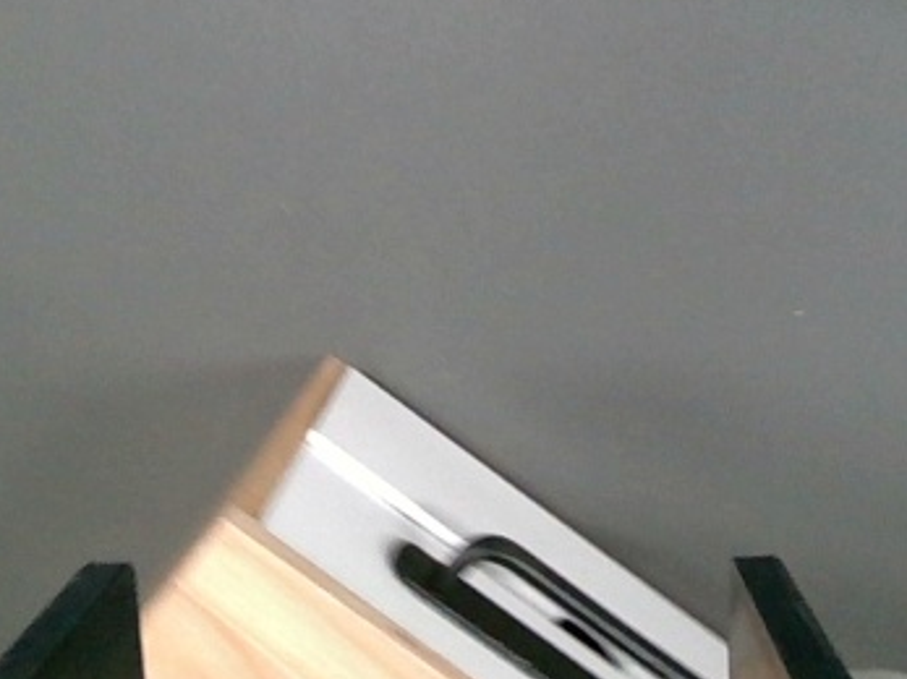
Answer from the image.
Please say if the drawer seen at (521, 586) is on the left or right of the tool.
right
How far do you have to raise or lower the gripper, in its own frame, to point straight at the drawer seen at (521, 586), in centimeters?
down by 10.8 centimetres
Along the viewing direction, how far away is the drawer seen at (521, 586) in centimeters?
approximately 43.3 centimetres
